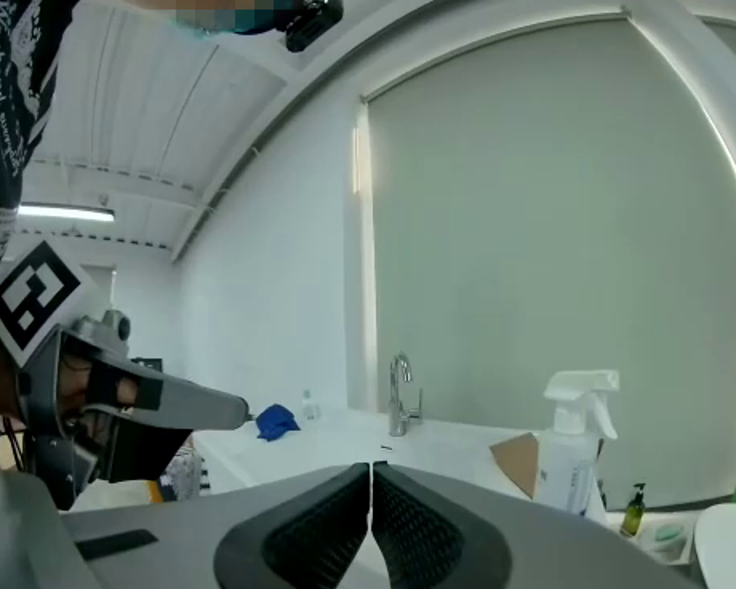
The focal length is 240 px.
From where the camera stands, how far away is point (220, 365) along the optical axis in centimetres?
173.8

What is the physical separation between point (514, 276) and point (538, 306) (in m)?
0.130

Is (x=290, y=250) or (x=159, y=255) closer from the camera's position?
(x=290, y=250)

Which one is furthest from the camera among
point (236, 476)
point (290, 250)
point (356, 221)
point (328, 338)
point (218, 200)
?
point (218, 200)

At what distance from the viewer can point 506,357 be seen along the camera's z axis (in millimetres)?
710

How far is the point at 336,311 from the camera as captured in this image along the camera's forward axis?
3.202ft

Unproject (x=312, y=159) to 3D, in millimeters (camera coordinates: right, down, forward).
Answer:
(-313, -787, 1328)

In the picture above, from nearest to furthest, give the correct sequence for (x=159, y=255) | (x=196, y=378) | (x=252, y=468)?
1. (x=252, y=468)
2. (x=196, y=378)
3. (x=159, y=255)

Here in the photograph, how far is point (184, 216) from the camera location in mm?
2905

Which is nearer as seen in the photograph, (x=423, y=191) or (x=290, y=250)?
(x=423, y=191)

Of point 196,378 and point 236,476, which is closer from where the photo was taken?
point 236,476

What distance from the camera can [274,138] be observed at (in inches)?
69.61

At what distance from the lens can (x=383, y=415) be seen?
2.403 feet

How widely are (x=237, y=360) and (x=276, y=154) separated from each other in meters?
1.536

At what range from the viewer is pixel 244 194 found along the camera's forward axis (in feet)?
6.323

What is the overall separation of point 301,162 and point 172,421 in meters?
1.589

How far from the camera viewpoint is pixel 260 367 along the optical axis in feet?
4.296

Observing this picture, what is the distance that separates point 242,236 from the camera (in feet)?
5.791

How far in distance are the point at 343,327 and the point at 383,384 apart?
31.0cm

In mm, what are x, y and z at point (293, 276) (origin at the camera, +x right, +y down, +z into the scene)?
(-380, -100, 1214)

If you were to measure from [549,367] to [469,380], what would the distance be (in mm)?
274

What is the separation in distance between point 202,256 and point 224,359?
147.7 centimetres

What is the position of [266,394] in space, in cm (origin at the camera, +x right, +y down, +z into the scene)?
(-59.4, 55.8, 123.2)
